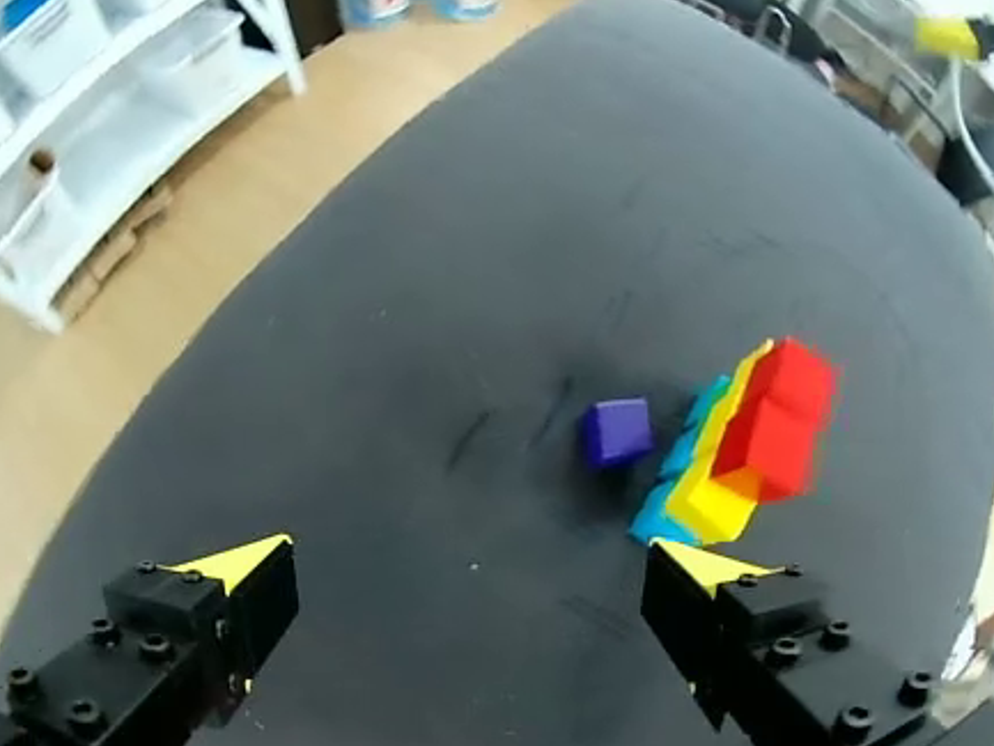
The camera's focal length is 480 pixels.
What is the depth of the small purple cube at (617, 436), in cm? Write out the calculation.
Physical span ≈ 3.3 cm
Edge pixels: (612, 400), (621, 461)
Span in the image = sqrt((621 - 612)^2 + (461 - 400)^2) = 62 px
Distance = focal length * physical span / span in the image = 480 * 3.3 / 62 = 25.5 cm
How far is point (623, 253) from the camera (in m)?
0.32
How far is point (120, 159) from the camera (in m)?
1.06
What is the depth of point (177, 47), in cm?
97.9
